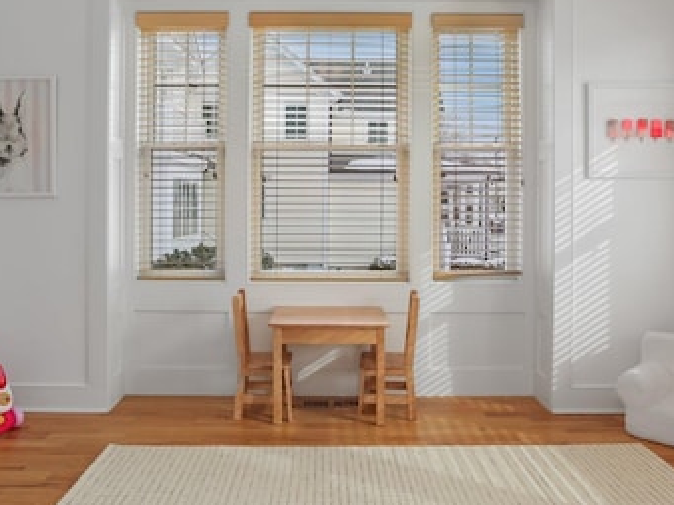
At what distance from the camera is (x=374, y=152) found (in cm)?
486

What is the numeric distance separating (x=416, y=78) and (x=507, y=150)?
764 mm

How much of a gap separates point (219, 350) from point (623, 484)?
2543 millimetres

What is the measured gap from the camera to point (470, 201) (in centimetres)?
490

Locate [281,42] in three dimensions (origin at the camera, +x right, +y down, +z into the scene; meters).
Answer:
(-0.37, -1.37, 4.81)

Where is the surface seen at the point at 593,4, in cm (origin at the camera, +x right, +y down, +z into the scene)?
(155, -150, 443)

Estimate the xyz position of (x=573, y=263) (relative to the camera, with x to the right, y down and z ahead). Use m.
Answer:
(1.42, 0.06, 4.51)

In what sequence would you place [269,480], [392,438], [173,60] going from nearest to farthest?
1. [269,480]
2. [392,438]
3. [173,60]

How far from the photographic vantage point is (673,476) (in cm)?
350

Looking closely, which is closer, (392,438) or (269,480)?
(269,480)

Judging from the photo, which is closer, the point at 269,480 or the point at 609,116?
the point at 269,480

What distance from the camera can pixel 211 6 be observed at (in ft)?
15.5

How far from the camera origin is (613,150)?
4457mm

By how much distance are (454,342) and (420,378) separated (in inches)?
12.6

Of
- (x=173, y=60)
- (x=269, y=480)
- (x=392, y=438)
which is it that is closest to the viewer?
(x=269, y=480)

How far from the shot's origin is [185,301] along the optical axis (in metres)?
4.85

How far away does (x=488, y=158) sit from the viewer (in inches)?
193

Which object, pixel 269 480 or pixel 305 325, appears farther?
pixel 305 325

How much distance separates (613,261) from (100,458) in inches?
122

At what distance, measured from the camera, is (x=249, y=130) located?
15.7 feet

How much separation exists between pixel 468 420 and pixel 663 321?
135 centimetres

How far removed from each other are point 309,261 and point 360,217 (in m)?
0.45

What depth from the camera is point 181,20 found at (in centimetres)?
472
